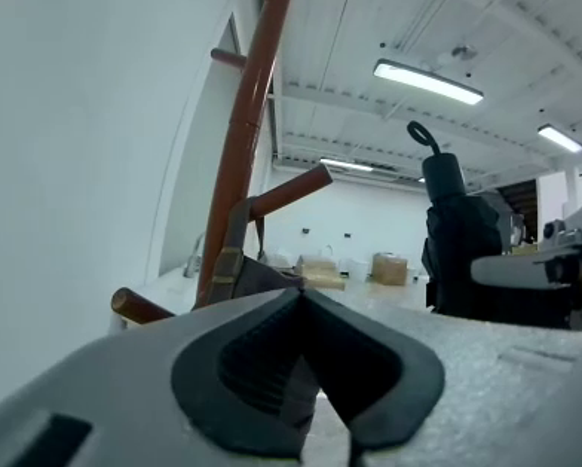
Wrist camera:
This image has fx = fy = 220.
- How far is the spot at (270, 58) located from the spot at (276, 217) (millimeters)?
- ~4840 millimeters
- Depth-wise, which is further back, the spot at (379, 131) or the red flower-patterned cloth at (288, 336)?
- I'd need a view that shows the red flower-patterned cloth, and this one doesn't.
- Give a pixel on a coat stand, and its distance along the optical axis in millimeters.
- (248, 140), 197 millimeters
